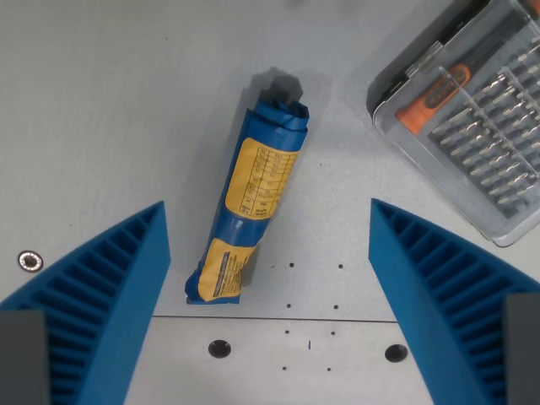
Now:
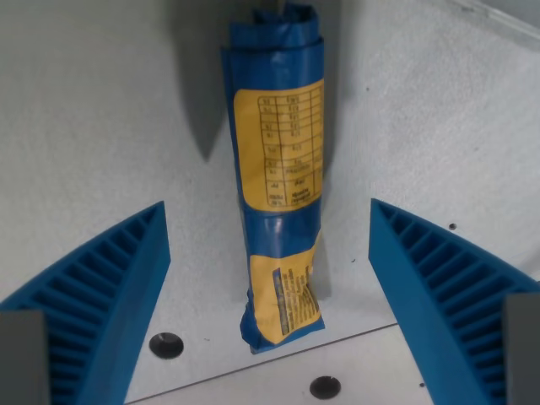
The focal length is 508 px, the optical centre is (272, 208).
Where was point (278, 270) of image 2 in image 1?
[228, 253]
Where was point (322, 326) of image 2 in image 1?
[237, 302]
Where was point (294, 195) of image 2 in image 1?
[256, 210]
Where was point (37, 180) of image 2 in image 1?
[91, 139]
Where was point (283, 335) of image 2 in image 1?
[213, 297]
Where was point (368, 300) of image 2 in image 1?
[272, 297]
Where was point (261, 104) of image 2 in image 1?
[259, 151]
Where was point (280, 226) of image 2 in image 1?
[240, 226]
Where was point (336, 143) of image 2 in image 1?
[290, 188]
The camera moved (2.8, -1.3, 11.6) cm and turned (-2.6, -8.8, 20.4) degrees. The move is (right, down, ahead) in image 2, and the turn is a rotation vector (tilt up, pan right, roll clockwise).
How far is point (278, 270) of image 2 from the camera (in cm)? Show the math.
Match in image 1: (228, 253)
Lens distortion: small
Corrected for the turn = (228, 253) rotated by (2.6, 8.8, -20.4) degrees = (319, 229)
Shift in x = 319 - 278 = 41 px
Pixels from centre = 319 - 272 = 47 px
Depth = (focal length * move right - pixels from centre * move ahead) / shift = (508 * 2.8 - 47 * 11.6) / 41 = (1422.4 - 545.2) / 41 = 877.2 / 41 = 21.4 cm
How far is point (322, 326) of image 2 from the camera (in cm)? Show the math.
Match in image 1: (237, 302)
Lens distortion: small
Corrected for the turn = (237, 302) rotated by (2.6, 8.8, -20.4) degrees = (344, 272)
Shift in y = 272 - 326 = -54 px
Pixels from centre = 272 - 208 = 64 px
Depth = (focal length * move down - pixels from centre * move ahead) / shift = (508 * (-1.3) - 64 * 11.6) / (-54) = (-660.4 - 742.4) / (-54) = -1402.8 / (-54) = 26.0 cm
